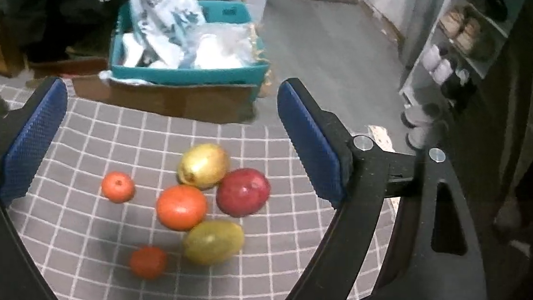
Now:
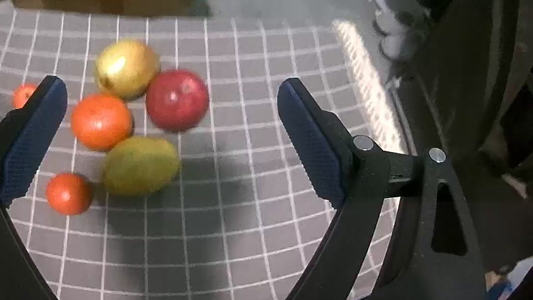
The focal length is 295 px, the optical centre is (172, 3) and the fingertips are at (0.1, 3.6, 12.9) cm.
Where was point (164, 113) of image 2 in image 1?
[236, 203]
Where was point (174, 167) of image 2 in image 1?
[240, 243]
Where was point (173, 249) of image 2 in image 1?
out of view
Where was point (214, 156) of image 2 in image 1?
[268, 235]
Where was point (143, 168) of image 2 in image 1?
[220, 244]
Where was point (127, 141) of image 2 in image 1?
[203, 223]
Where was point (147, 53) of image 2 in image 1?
[225, 156]
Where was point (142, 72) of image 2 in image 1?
[220, 171]
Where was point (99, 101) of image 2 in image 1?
[184, 191]
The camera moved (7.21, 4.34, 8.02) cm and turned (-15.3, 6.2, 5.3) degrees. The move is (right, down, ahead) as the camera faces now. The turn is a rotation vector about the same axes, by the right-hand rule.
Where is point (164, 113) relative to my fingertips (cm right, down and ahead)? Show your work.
Match in image 1: (236, 203)
Lens distortion: too large to triangulate
Depth by eye ≈ 29.1 cm
Right of the camera ≈ -0.9 cm
Down from the camera ≈ 11.5 cm
Offset = (right, down, depth) - fingertips = (-0.9, 11.5, 29.1) - (0.1, 3.6, 12.9) = (-1.0, 7.9, 16.2) cm
Between the fingers? no
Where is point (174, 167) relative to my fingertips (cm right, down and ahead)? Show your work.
Match in image 1: (240, 243)
Lens distortion: too large to triangulate
Depth by eye ≈ 25.8 cm
Right of the camera ≈ 0.2 cm
Down from the camera ≈ 16.2 cm
Offset = (right, down, depth) - fingertips = (0.2, 16.2, 25.8) - (0.1, 3.6, 12.9) = (0.1, 12.6, 12.9) cm
Between the fingers? no
